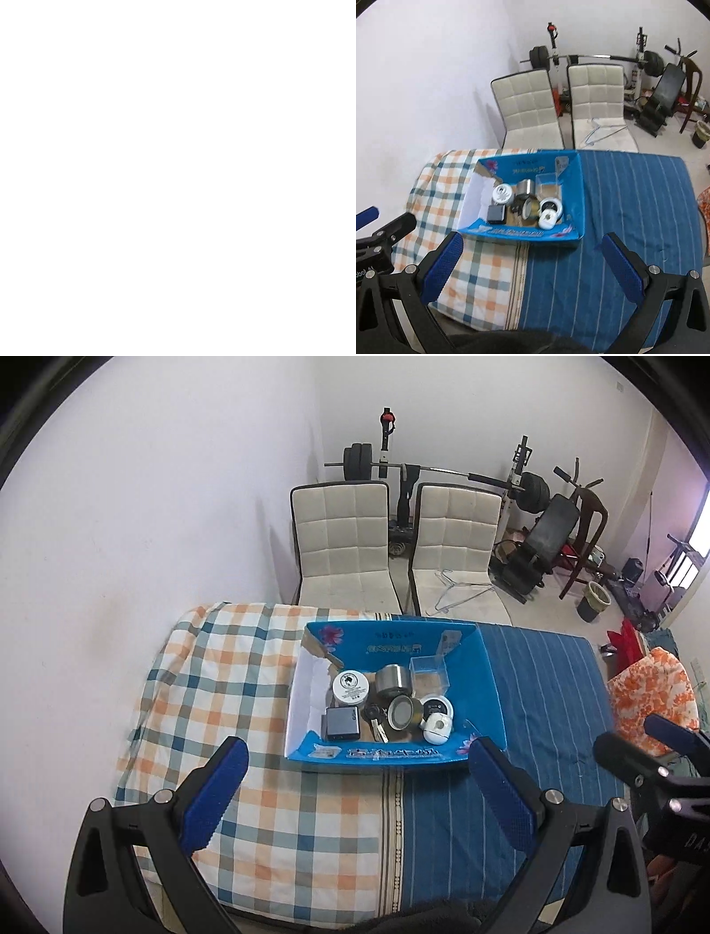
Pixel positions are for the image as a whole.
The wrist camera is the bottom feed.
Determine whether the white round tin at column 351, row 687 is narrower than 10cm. yes
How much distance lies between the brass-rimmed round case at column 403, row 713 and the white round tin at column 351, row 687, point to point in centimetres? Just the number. 10.3
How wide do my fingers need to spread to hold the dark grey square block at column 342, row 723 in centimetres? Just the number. 5.6
